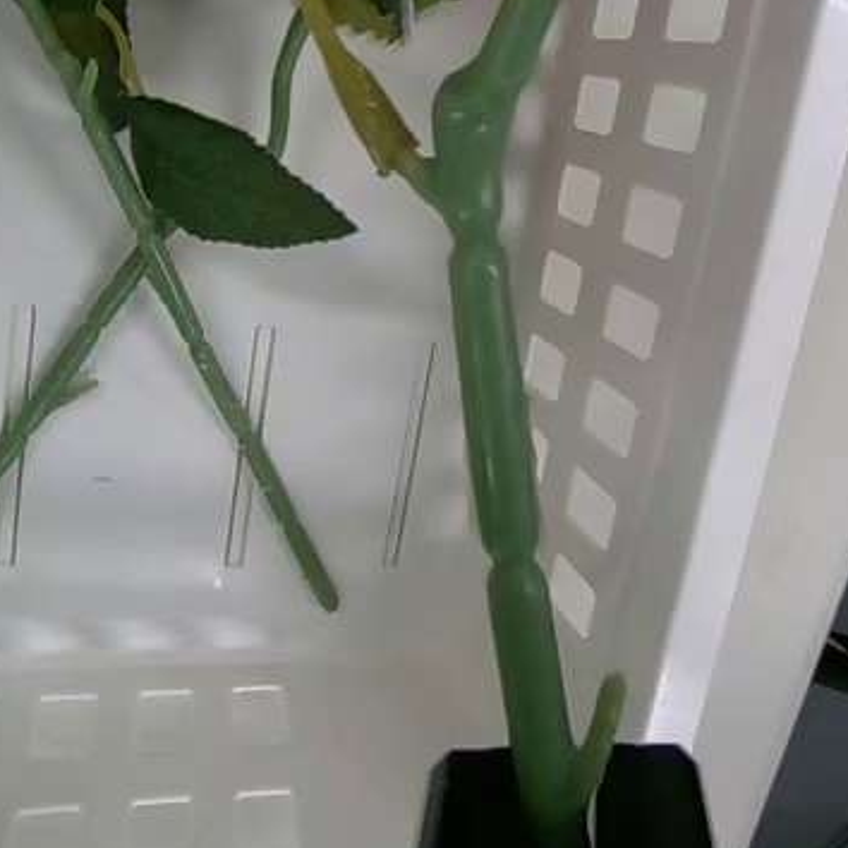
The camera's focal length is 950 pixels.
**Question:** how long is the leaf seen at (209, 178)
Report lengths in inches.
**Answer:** About 1.7 in

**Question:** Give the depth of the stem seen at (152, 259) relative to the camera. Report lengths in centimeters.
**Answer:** About 24.0 cm

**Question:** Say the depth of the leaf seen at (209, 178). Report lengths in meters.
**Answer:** About 0.204 m

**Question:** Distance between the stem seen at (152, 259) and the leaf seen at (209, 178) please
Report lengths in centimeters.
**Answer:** About 4.8 cm

